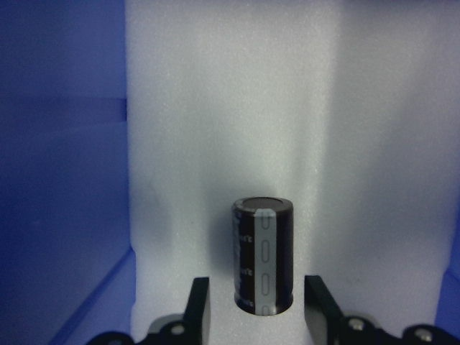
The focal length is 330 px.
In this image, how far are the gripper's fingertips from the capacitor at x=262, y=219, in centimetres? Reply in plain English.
Straight-line range from the fingertips to the capacitor at x=262, y=219: 3.7 centimetres.
